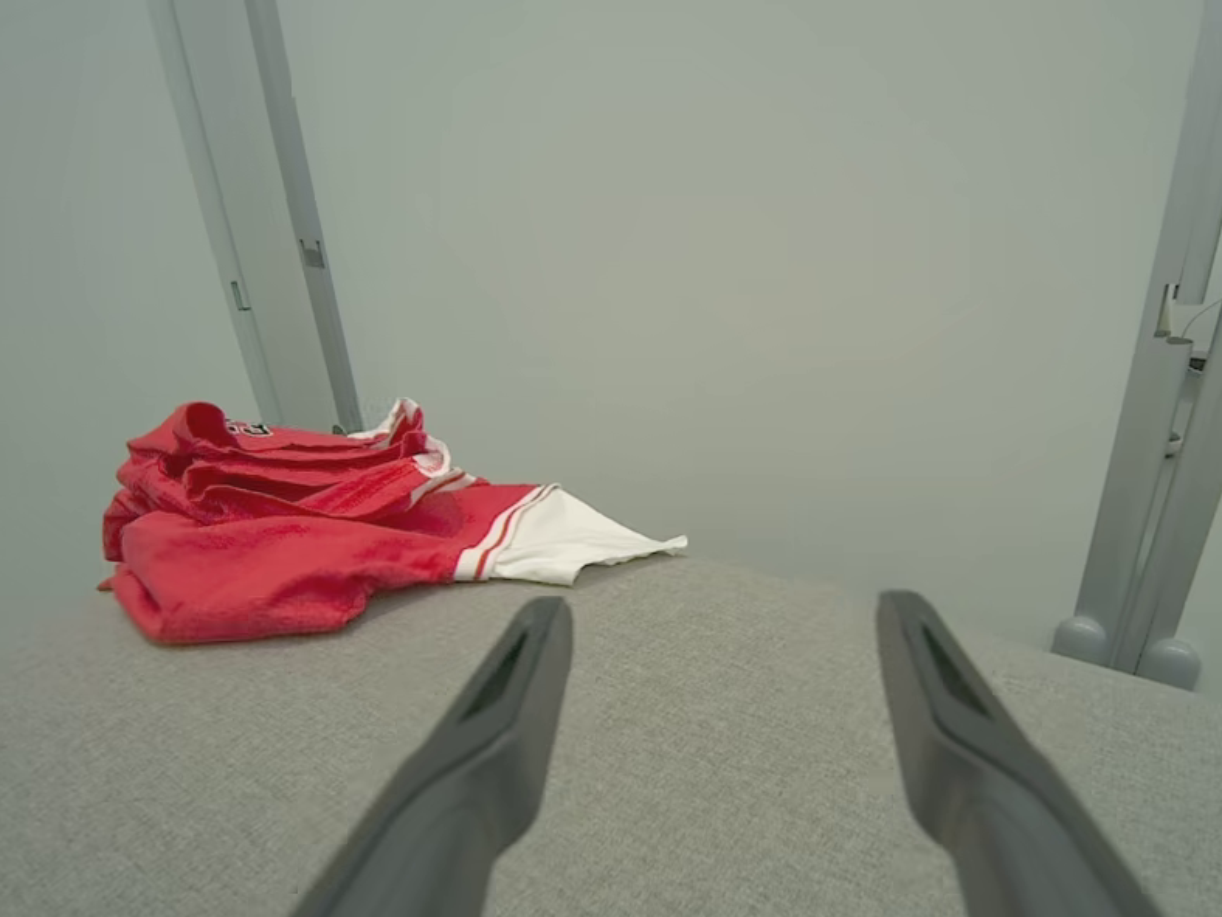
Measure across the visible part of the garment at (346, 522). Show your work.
Actual size: about 32.8 cm
Edges: (102, 524), (611, 520)
Size in pixels = sqrt((611 - 102)^2 + (524 - 520)^2) = 509 px
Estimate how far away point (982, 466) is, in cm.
62.4
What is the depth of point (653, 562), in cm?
45.5
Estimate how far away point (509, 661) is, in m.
0.097
